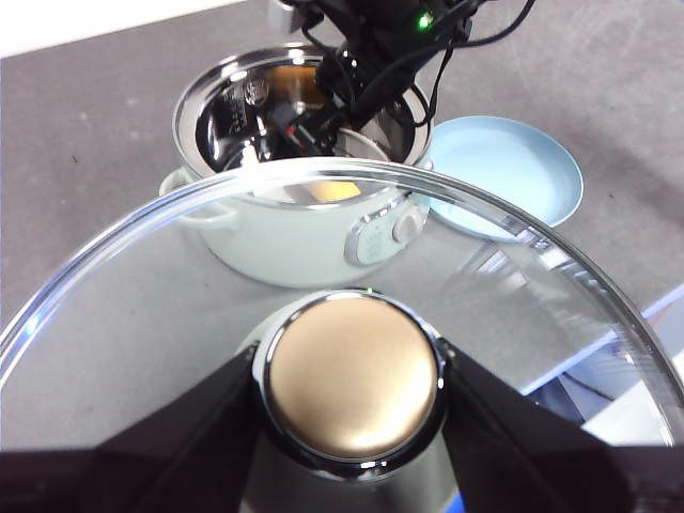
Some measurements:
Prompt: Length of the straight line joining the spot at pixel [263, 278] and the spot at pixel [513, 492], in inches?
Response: I get 15.7 in.

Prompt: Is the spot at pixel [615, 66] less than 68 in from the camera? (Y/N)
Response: Y

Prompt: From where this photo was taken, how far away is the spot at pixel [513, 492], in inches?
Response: Its depth is about 3.2 in.

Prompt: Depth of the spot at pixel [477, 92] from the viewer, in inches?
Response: Looks like 27.7 in.

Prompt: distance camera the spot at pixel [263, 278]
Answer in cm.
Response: 46.4 cm, roughly.

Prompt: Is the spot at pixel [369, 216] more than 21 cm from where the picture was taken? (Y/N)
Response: Y

